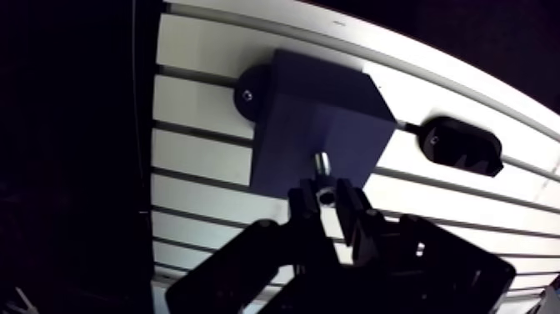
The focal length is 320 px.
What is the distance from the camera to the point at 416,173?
0.956ft

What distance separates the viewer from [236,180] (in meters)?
0.30

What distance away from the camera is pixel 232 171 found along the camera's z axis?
0.953ft

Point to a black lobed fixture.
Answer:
(459, 144)

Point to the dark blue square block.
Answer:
(308, 108)

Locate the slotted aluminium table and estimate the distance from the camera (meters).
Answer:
[201, 159], 0.283 meters

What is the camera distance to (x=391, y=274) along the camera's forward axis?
9.1 centimetres

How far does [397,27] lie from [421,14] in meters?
0.02

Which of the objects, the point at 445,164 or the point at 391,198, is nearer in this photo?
the point at 445,164

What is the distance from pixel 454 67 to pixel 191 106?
22.4 cm

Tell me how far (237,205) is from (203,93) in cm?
12.0

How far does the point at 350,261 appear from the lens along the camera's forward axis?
14.27 inches

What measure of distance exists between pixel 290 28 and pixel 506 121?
23.4 centimetres

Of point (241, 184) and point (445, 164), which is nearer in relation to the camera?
point (445, 164)

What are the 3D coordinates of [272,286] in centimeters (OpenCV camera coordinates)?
(0.7, 16.5, 39.5)

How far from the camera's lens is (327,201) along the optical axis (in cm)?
17.1

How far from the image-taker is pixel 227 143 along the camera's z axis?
0.900ft

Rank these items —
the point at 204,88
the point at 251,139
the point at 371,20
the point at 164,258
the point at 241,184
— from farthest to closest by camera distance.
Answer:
the point at 164,258
the point at 241,184
the point at 251,139
the point at 204,88
the point at 371,20

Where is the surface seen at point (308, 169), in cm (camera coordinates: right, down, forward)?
(2.5, 0.6, 19.9)

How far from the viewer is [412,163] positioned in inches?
11.21
